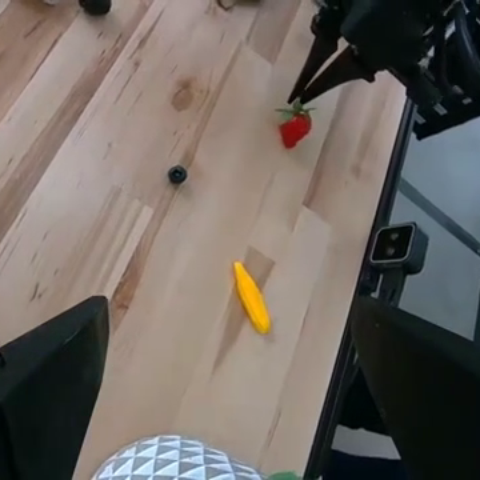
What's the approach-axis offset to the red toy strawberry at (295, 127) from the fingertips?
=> About 0.353 m along the axis.
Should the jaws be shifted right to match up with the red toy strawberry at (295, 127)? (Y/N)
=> Y
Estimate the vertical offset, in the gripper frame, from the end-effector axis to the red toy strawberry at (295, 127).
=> Move 0.017 m up.
